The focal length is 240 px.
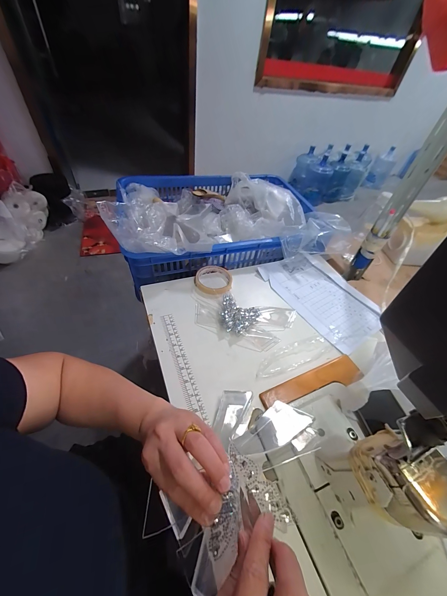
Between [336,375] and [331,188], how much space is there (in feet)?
8.193

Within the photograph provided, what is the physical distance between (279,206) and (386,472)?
2.360 ft

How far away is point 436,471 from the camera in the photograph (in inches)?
7.80

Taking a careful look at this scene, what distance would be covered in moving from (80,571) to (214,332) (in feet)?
1.149

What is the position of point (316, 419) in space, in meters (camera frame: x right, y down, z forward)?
(0.148, 0.194, 0.377)

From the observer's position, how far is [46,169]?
70.19 inches

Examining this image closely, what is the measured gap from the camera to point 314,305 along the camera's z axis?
576 mm

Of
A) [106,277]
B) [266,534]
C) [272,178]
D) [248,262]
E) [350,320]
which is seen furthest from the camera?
[106,277]

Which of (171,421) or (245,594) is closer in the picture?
(245,594)

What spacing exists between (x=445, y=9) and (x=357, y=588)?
75.2 cm

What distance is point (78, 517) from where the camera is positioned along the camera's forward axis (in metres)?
0.206

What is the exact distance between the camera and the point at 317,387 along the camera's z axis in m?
0.418

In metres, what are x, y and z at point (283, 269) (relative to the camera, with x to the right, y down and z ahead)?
(0.165, -0.079, 0.652)

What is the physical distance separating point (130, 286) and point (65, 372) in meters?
1.286

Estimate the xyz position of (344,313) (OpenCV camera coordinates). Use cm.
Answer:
(29.0, 3.8, 56.8)

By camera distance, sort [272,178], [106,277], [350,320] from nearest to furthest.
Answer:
1. [350,320]
2. [272,178]
3. [106,277]

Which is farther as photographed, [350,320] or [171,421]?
[350,320]

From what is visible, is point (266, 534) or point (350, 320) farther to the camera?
point (350, 320)

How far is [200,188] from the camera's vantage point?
32.86 inches

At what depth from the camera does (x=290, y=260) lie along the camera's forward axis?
64.8 cm

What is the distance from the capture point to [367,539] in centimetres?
29.6

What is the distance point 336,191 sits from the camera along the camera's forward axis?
2485mm

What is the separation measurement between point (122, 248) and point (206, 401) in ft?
1.200
